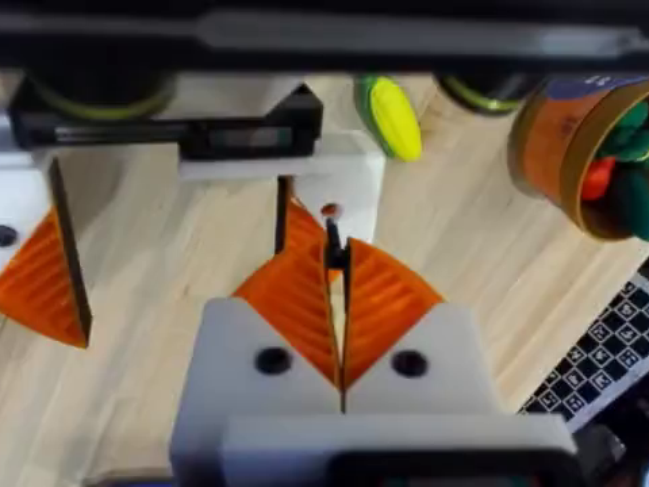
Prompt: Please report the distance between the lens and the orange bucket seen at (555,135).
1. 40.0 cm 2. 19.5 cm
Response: 1

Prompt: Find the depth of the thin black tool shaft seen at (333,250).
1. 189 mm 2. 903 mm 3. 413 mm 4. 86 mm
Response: 1

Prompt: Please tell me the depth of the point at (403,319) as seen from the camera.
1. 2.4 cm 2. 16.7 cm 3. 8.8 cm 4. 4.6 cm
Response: 2

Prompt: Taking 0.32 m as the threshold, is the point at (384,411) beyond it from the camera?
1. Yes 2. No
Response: 2

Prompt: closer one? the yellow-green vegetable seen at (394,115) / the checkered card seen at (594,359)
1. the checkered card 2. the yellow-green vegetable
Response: 2

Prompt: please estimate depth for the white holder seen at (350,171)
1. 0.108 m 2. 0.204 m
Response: 2

